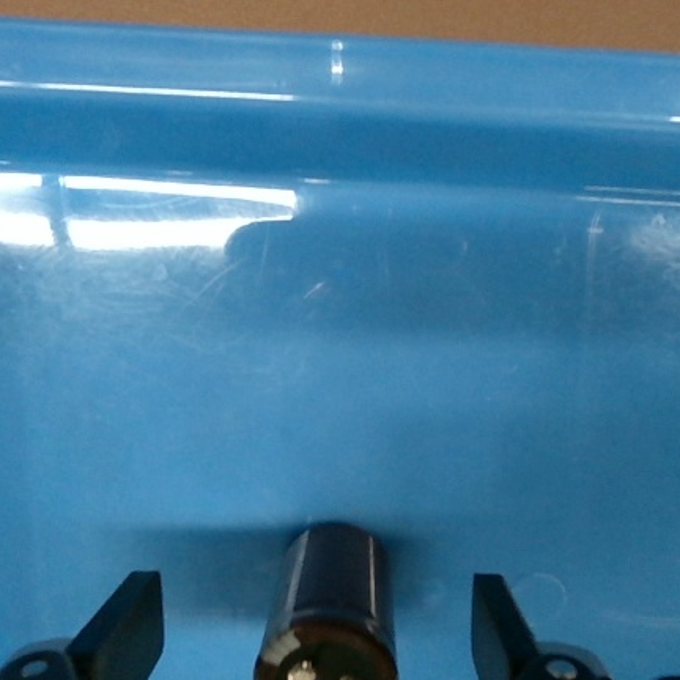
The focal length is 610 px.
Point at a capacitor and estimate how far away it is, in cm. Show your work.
Pixel: (331, 622)
Edge pixels: (265, 632), (394, 632)
Size in pixels = 394 − 265 = 129 px
Physical size ≈ 2.6 cm
Distance from the camera = focal length × physical size / size in pixels = 610 × 2.6 / 129 = 12.3 cm
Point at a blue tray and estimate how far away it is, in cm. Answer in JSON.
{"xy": [320, 236], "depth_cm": 14.8}
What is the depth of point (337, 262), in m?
0.149
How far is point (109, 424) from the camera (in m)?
0.158
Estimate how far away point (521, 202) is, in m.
0.146
